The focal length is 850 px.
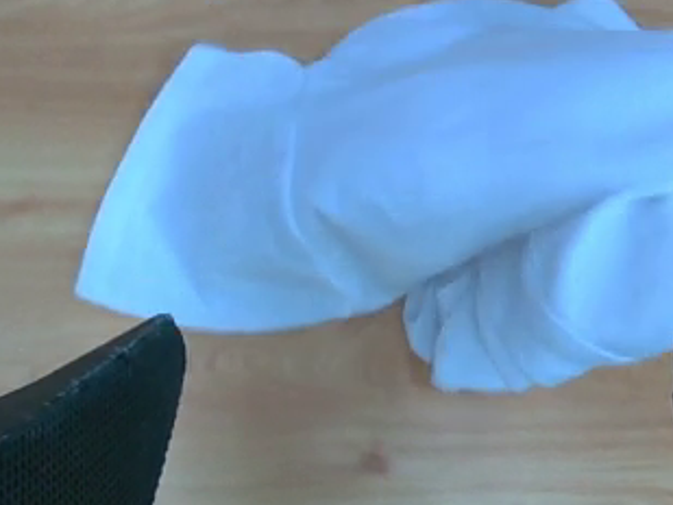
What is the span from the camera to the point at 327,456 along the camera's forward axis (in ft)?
1.46

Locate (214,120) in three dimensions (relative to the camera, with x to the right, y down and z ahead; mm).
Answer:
(-62, -68, 447)

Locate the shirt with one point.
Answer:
(462, 170)

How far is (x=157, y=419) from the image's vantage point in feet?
0.45

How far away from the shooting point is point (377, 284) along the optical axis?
38.6cm

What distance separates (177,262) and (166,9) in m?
0.14

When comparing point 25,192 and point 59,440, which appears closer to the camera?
point 59,440

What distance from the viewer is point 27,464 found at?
0.10 m

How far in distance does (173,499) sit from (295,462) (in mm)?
61

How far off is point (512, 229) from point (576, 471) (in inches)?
7.96

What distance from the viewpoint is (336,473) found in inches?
17.45

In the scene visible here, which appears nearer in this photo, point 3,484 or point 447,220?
point 3,484

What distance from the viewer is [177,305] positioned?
44.3 cm

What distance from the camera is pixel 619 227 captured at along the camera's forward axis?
30.1cm

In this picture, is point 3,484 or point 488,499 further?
point 488,499

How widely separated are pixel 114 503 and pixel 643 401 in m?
0.41

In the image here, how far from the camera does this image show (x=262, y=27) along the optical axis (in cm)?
47.9

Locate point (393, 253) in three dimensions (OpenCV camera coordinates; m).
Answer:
(0.024, 0.000, 0.355)
